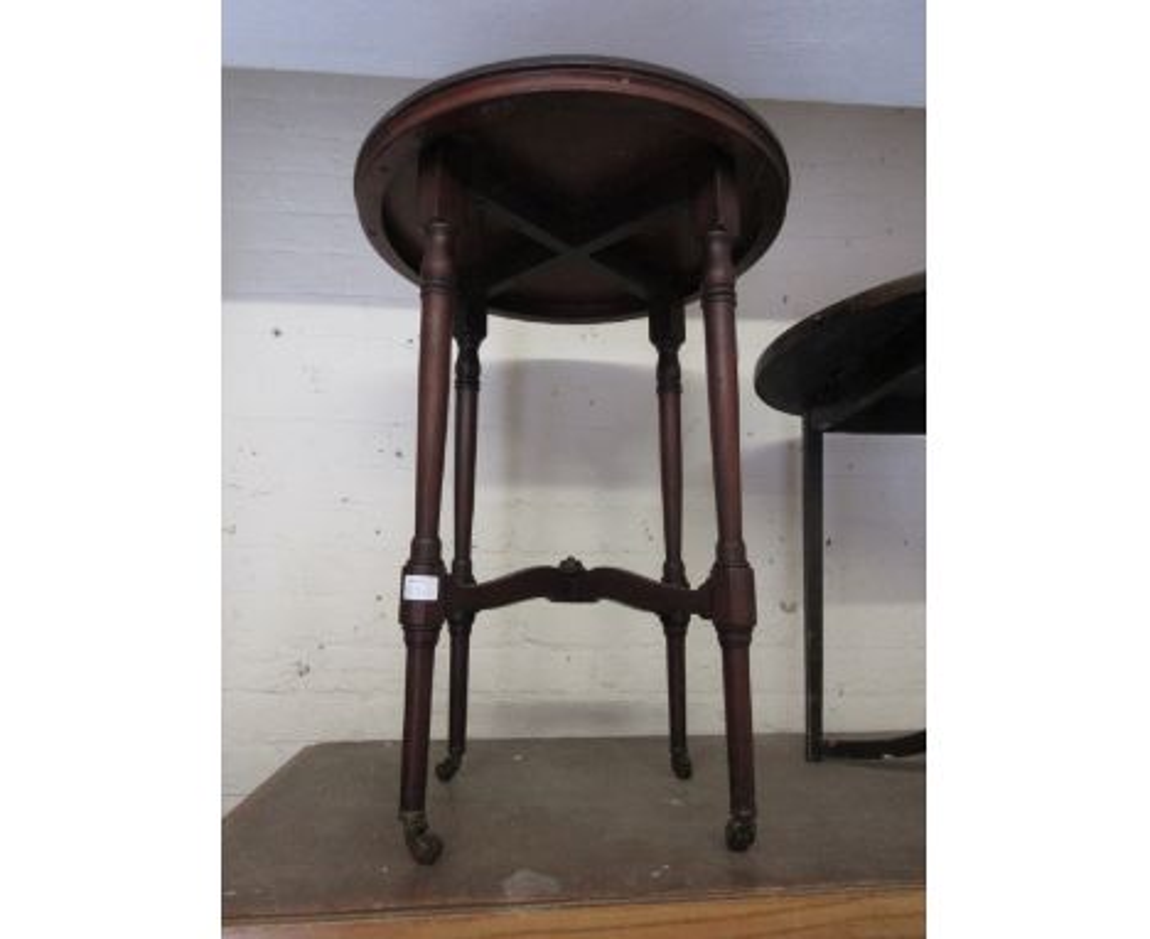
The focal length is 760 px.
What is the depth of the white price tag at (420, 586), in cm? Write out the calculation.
Endpoints: (402, 587), (439, 587)
Actual size ≈ 3.4 cm
Apparent size = 439 - 402 = 37 px
Distance = focal length * actual size / apparent size = 760 * 3.4 / 37 = 69.8 cm
